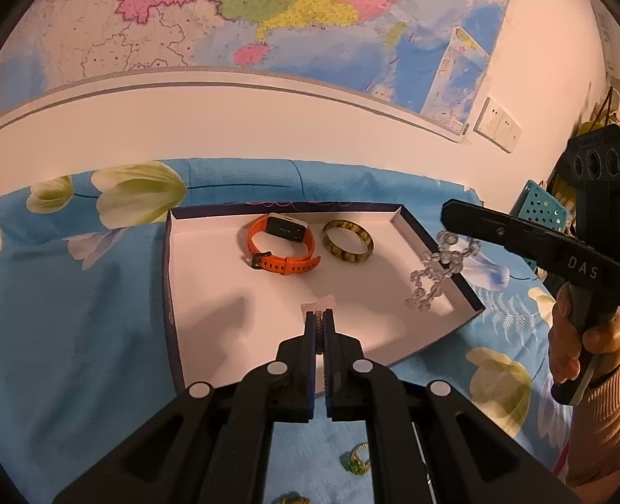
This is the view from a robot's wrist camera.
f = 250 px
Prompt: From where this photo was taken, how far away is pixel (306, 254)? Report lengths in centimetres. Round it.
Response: 25 cm.

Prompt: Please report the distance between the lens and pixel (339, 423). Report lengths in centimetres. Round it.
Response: 15 cm.

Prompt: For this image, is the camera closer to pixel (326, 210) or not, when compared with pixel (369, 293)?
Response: No.

